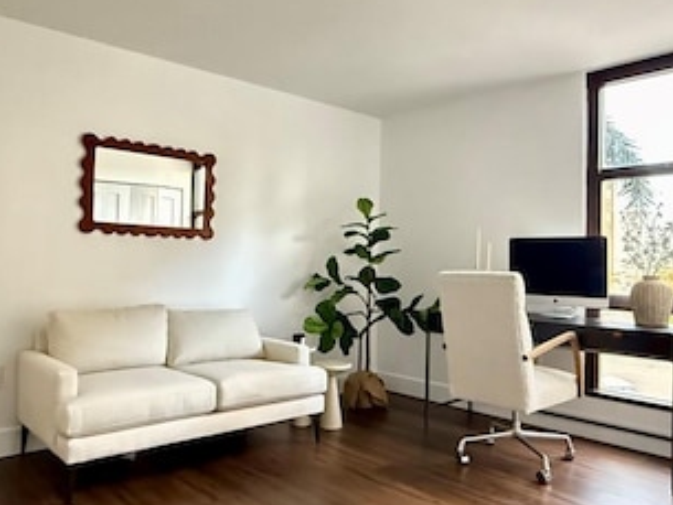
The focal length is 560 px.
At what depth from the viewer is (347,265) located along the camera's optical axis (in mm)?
4843

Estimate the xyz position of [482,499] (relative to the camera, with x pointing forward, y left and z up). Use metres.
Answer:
(2.68, -0.68, -1.17)

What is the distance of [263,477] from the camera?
288cm

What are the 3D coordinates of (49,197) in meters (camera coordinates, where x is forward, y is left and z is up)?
(3.22, 1.67, 0.32)

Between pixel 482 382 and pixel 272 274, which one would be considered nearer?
pixel 482 382

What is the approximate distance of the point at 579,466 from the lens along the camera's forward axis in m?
3.14

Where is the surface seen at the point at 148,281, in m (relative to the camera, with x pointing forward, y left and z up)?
(3.65, 1.24, -0.19)

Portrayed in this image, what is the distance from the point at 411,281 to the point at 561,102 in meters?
1.84

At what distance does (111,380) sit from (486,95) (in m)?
3.33

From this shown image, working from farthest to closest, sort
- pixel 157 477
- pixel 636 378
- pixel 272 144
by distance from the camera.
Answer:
pixel 272 144 > pixel 636 378 > pixel 157 477

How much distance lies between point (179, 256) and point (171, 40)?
1.38 m

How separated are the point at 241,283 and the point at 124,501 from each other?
185cm

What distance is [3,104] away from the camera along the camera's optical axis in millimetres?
3049

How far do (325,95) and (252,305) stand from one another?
1750 millimetres

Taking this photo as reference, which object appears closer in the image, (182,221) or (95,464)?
(95,464)

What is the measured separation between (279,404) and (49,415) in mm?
1213

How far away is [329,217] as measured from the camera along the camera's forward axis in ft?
15.5

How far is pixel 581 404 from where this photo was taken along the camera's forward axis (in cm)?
378

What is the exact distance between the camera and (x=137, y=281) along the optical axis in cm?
360

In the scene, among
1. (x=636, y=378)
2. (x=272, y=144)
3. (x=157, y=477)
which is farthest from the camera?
(x=272, y=144)

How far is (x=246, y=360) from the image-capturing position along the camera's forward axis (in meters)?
3.54

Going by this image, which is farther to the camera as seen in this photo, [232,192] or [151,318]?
[232,192]

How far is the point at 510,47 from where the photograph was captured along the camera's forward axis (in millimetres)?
3410
